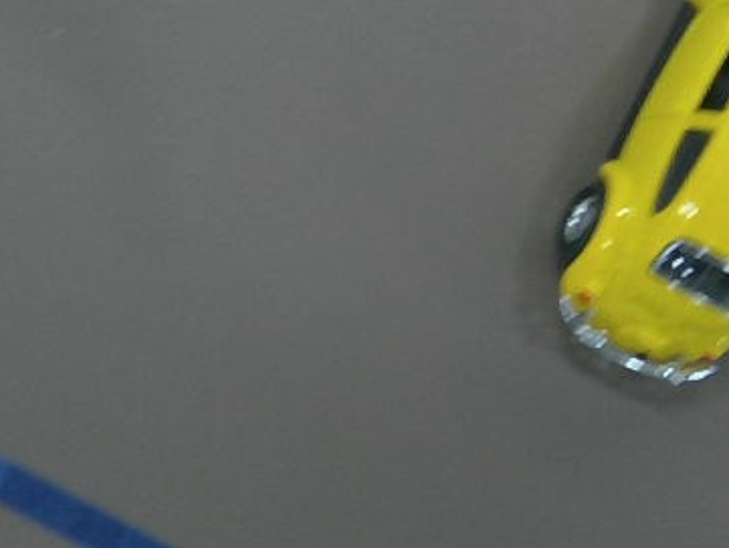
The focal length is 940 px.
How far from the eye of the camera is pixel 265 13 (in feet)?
0.691

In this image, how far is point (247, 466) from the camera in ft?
0.739

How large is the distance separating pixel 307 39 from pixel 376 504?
0.370ft

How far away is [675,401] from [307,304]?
97 mm

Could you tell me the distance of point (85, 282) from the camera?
0.698ft

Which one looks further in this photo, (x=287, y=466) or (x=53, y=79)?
(x=287, y=466)

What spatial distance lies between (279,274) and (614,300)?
3.03 inches

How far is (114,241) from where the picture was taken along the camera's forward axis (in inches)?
8.37

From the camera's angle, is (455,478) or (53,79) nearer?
(53,79)

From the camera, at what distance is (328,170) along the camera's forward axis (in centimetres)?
21.8

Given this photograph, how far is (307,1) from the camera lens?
0.212 meters

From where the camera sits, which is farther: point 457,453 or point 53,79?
point 457,453

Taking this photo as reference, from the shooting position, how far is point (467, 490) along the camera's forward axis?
0.771ft

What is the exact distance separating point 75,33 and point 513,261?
11.4cm

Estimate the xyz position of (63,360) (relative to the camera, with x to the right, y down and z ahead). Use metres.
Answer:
(-0.070, 0.020, 0.214)

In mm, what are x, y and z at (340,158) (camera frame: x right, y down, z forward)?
(-6, -27, 218)

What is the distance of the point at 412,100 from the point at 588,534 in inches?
4.67

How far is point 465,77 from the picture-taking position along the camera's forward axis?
0.721 ft

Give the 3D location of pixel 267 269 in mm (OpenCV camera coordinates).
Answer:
(-23, -1, 219)

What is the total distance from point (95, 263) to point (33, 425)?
0.135 feet

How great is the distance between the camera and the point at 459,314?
0.228 m
